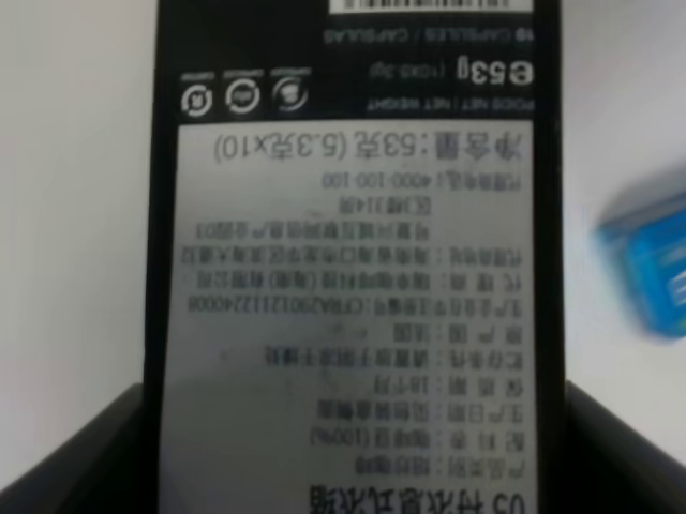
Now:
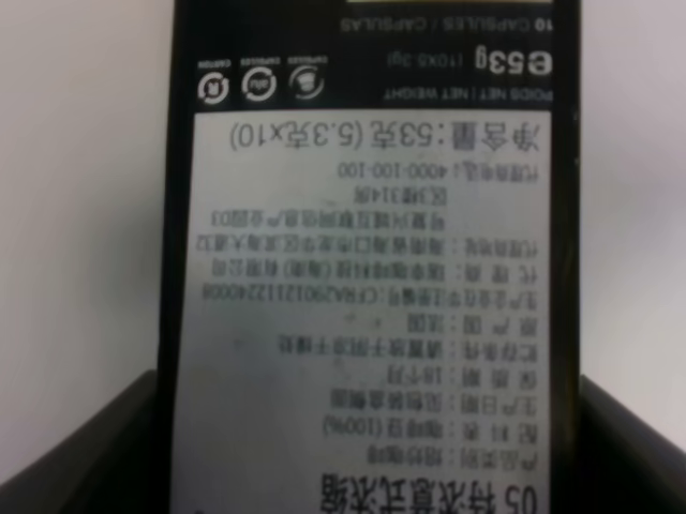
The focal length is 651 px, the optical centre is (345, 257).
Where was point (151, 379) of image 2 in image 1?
on the gripper
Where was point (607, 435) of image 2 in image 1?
on the gripper
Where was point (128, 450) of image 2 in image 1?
on the gripper
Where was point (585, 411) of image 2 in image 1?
on the gripper
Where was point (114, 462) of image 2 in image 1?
on the gripper
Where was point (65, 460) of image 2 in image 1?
on the gripper
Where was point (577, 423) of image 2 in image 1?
on the gripper
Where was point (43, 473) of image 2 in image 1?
on the gripper
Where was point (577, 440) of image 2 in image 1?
on the gripper
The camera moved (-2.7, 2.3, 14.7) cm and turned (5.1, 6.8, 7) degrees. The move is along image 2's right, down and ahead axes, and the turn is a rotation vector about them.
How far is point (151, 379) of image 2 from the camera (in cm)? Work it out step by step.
In image 1: it moves with the camera, so can't triangulate
Depth ~ 11.2 cm
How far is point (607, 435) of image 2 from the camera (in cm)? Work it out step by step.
In image 1: it moves with the camera, so can't triangulate
Depth ~ 9.7 cm
